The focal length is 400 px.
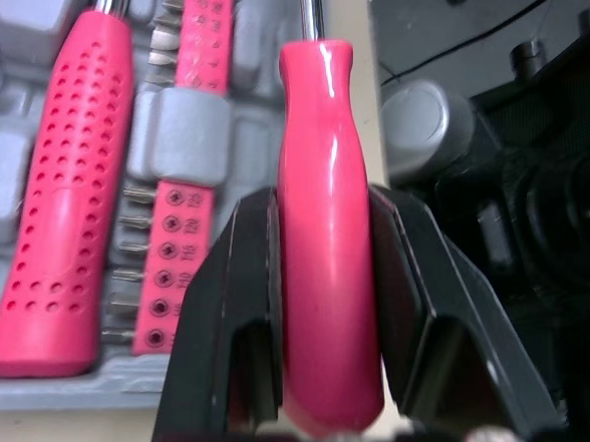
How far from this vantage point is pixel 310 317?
0.234ft

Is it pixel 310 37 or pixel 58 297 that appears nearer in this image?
pixel 58 297

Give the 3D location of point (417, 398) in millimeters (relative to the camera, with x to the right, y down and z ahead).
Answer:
(20, 29, 64)

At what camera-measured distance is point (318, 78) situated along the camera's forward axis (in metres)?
0.095

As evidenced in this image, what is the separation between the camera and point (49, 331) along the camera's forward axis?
85 mm

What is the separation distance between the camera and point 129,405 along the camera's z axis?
8.6cm

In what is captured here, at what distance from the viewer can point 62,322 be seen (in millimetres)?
86

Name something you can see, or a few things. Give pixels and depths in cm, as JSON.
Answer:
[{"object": "steel-shafted screwdriver", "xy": [321, 314], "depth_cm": 7.1}, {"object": "pink dotted-grip driver", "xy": [63, 203], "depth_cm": 9.4}]

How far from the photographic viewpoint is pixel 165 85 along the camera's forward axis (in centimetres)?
12.0

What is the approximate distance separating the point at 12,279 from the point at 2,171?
2.7 cm

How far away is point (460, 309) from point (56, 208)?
0.090 m

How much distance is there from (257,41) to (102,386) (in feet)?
0.350

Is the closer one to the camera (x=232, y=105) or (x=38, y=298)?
(x=38, y=298)

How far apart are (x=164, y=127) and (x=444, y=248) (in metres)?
0.078

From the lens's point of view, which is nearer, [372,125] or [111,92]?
[111,92]

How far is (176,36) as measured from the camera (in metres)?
0.122

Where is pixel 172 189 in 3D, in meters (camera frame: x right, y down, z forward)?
(-0.032, -0.008, 0.104)

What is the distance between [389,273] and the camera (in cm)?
6.7
